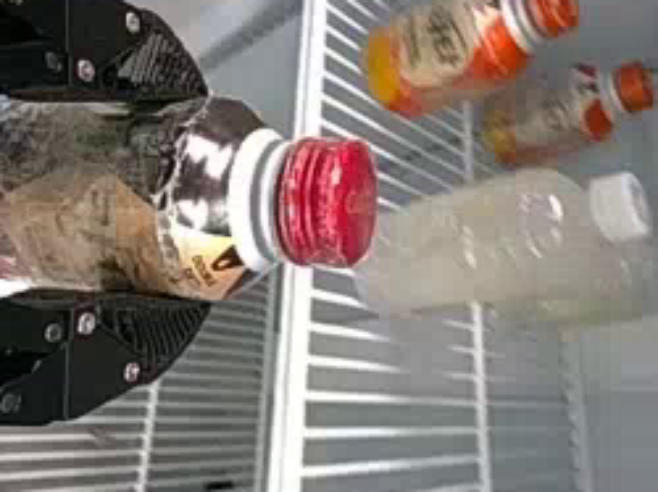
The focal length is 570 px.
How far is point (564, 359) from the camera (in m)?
0.520
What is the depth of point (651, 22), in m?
0.478
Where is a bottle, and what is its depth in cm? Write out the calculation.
Position in the image: (159, 201)
Edge pixels: (159, 109), (159, 293)
Apparent span = 293 - 109 = 184 px
Real span ≈ 5.3 cm
Depth = focal length · real span / apparent span = 570 · 5.3 / 184 = 16.4 cm
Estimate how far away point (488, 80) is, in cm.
34.3
